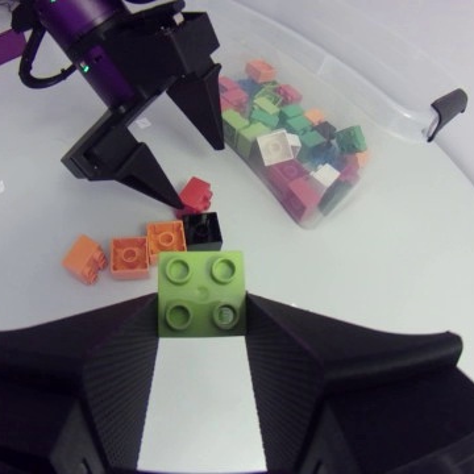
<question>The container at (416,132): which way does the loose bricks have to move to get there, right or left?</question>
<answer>right</answer>
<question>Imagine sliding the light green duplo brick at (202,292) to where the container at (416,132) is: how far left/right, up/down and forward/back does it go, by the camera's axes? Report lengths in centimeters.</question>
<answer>right by 12.5, up by 7.6, forward by 4.0</answer>
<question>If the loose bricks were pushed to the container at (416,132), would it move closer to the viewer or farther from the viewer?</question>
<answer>closer</answer>
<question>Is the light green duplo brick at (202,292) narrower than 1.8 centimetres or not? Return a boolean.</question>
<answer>false</answer>
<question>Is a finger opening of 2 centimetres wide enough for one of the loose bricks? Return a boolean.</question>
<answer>false</answer>
